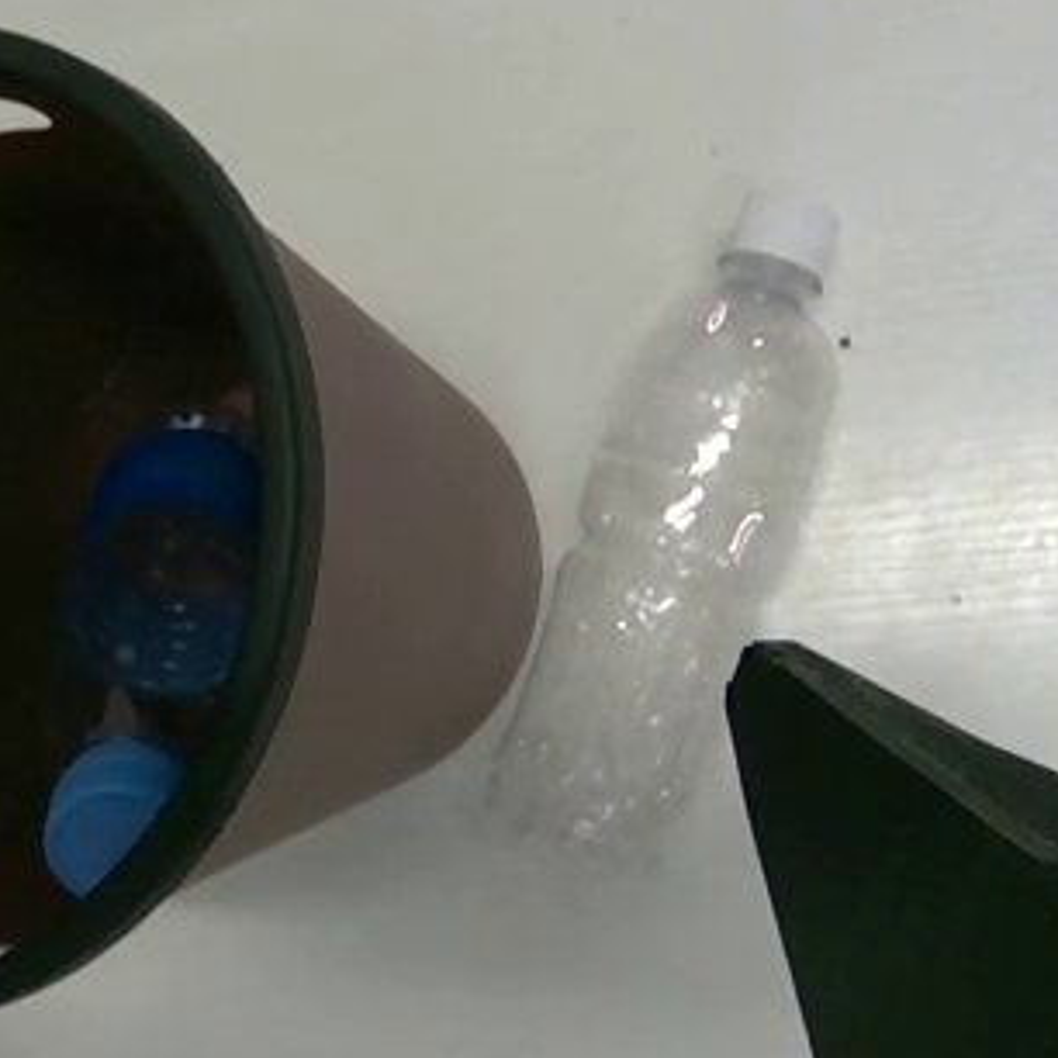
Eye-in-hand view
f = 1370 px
Operator: Can I get the width of the tall bottle at column 707, row 468?
[a] 36 mm
[b] 20 mm
[c] 11 mm
[d] 65 mm
Robot: [d] 65 mm
Operator: What would the tall bottle at column 707, row 468 measure tip to tip?
[a] 356 mm
[b] 208 mm
Robot: [b] 208 mm
Operator: What's the camera depth reading for the tall bottle at column 707, row 468?
[a] 260 mm
[b] 401 mm
Robot: [b] 401 mm
